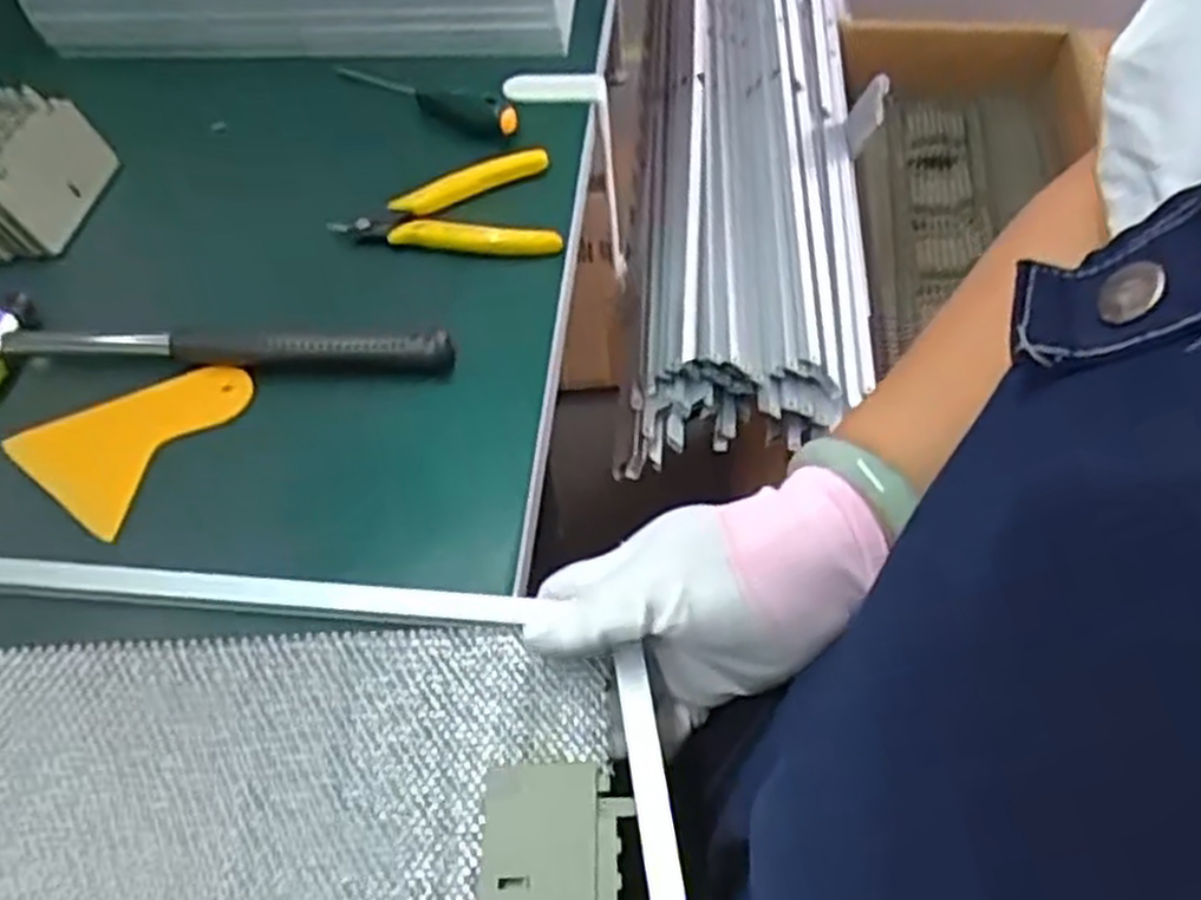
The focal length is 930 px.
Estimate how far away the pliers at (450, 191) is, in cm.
50.6
